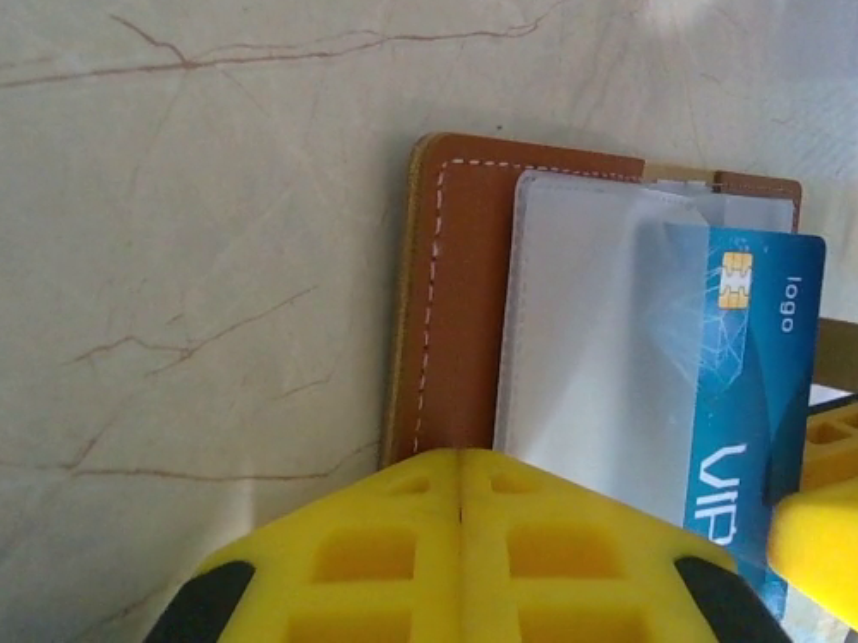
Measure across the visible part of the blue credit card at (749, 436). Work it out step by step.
True size ≈ 6.5 cm
Endpoints: (738, 559), (768, 231)
Size in the image = √((768 − 738)² + (559 − 231)²) = 329 px
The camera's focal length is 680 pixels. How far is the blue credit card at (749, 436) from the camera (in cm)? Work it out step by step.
Distance = focal length × true size ÷ size in the image = 680 × 6.5 ÷ 329 = 13.4 cm
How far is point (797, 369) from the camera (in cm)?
13.7
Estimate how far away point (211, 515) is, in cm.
7.3
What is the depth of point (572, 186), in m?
0.100
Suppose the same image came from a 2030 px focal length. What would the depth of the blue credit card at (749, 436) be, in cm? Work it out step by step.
Distance = focal length × true size ÷ size in the image = 2030 × 6.5 ÷ 329 = 40.1 cm
